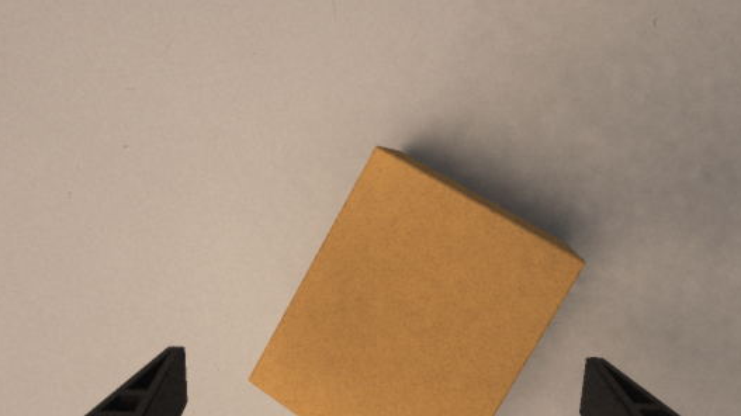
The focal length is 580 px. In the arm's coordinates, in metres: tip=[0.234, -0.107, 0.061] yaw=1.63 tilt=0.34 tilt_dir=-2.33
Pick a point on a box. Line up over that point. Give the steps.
Box: at (415, 322)
Where the gripper would land: (406, 335)
Error right in the image ≈ 0.003 m
Error up in the image ≈ 0.005 m
Image right, in the arm's axes = (cos(yaw), sin(yaw)) = (cos(1.63), sin(1.63)) = (-0.059, 0.998)
Image up, in the arm's axes = (-sin(yaw), cos(yaw)) = (-0.998, -0.059)
Move = error right · image right + error up · image up = 0.003 · (-0.059, 0.998) + 0.005 · (-0.998, -0.059) = (-0.005, 0.003) m
New position = tip + move = (0.234, -0.107) + (-0.005, 0.003) = (0.229, -0.104) m
Distance to move = √((-0.005)² + 0.003²) = 0.006 m
Lined up before the move (within 0.02 m)? 0.006 < 0.02, so yes
